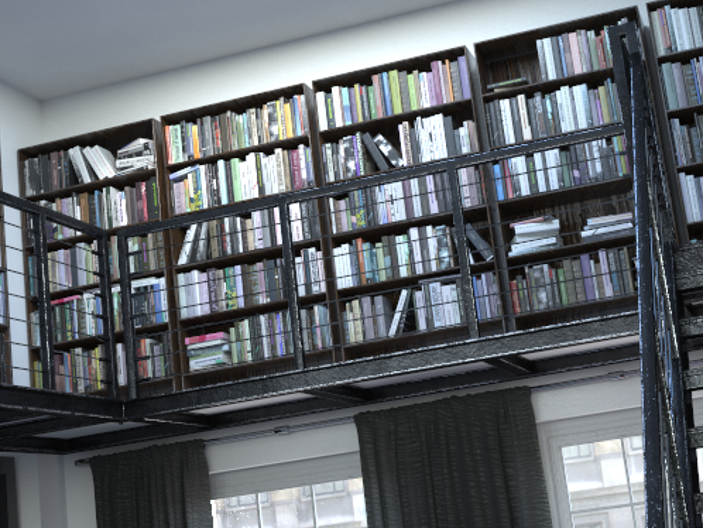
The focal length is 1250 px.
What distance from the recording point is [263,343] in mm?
6565

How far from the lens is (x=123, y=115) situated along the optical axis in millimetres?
7412

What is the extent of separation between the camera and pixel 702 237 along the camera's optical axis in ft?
20.0

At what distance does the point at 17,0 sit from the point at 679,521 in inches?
180

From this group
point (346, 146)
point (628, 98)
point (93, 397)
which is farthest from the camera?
point (346, 146)

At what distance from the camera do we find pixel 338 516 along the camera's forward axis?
21.9 ft

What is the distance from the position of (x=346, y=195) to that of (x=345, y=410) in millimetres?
1157

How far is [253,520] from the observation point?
6.85 meters

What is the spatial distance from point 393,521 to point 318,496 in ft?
1.92

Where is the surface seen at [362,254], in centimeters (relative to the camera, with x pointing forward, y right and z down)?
(646, 6, -5)

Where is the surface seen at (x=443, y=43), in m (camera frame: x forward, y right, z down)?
(6.79, 0.50, -1.20)

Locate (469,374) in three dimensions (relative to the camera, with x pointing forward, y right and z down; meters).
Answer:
(6.36, 0.60, 0.57)

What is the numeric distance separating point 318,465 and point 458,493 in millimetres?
875

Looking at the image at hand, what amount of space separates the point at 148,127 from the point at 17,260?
1.03 m

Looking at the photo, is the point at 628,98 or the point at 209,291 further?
the point at 209,291

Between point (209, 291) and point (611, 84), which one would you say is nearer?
point (611, 84)

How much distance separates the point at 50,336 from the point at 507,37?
2.69 m

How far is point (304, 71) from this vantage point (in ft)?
23.1

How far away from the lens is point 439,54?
6.49 meters

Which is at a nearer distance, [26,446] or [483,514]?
[483,514]

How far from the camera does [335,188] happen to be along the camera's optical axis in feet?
19.1

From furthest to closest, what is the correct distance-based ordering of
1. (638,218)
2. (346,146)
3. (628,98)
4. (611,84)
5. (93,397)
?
(346,146) → (611,84) → (93,397) → (628,98) → (638,218)

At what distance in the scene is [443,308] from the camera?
20.5 feet
